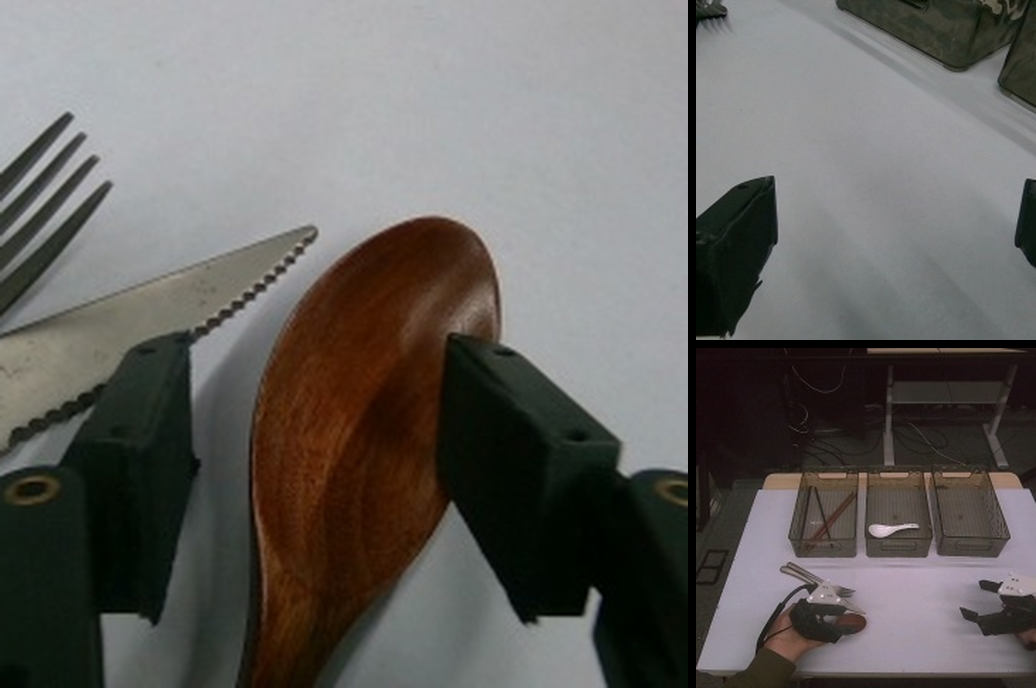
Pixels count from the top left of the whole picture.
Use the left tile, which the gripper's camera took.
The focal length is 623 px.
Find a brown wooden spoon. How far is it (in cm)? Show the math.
Location: (345, 431)
Endpoints: (254, 423), (440, 481)
Apparent span = sqrt((440 - 254)^2 + (481 - 423)^2) = 195 px
Real span ≈ 2.7 cm
Depth = focal length * real span / apparent span = 623 * 2.7 / 195 = 8.6 cm
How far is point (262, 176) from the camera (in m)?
0.134
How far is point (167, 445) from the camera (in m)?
0.077
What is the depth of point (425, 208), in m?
0.136
